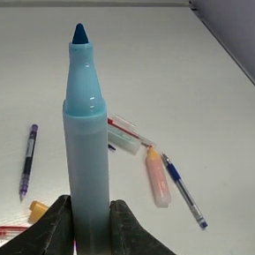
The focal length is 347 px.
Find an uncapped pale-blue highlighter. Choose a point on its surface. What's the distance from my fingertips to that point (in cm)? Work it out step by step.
Where the fingertips would meet: at (93, 205), depth ≈ 14.9 cm
Uncapped pale-blue highlighter: at (87, 180), depth ≈ 11.7 cm
Forward = object depth - fingertip depth = 11.7 - 14.9 = -3.2 cm
Right of the fingertips ≈ 0.0 cm
Down from the fingertips ≈ -1.2 cm
Distance = sqrt(forward^2 + right^2 + down^2) = sqrt((-3.2)^2 + 0.0^2 + (-1.2)^2) = 3.4 cm
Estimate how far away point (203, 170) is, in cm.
58.6
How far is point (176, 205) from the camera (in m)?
0.523
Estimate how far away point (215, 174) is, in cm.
59.2
